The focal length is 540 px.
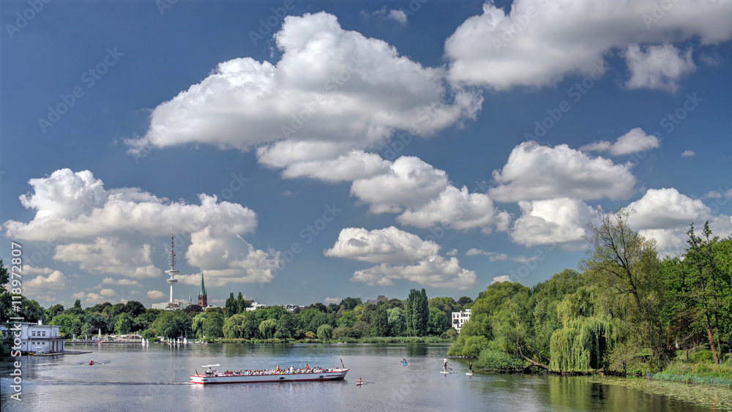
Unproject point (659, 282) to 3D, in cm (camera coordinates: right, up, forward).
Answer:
(2986, -783, 5466)

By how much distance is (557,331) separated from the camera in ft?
176

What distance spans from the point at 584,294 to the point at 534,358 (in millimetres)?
9992

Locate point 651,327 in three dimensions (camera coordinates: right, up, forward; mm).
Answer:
(26703, -11351, 50125)

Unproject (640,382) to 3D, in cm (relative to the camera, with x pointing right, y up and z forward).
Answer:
(2440, -1566, 4762)

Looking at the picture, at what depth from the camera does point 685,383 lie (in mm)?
45469

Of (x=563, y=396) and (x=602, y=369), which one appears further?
(x=602, y=369)

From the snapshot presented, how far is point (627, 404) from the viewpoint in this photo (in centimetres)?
3725

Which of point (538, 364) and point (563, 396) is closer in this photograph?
point (563, 396)

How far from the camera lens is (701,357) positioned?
165 feet

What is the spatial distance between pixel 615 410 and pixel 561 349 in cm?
1744

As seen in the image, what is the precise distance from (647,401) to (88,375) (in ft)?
187

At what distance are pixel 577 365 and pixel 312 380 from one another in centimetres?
2638

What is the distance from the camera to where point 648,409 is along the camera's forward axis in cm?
3509

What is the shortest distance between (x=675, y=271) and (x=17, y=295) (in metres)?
64.3

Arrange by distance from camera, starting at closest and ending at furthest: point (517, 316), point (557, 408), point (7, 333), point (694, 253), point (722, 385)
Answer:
point (557, 408) < point (722, 385) < point (694, 253) < point (517, 316) < point (7, 333)

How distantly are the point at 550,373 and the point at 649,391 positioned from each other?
50.0ft

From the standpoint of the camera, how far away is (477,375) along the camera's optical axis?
58719mm

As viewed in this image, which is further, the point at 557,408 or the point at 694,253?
the point at 694,253

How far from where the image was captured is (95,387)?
5019 cm

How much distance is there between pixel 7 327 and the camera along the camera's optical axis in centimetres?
7094

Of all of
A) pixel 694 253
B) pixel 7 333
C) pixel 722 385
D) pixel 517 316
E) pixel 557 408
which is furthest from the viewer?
pixel 7 333

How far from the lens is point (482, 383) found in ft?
167
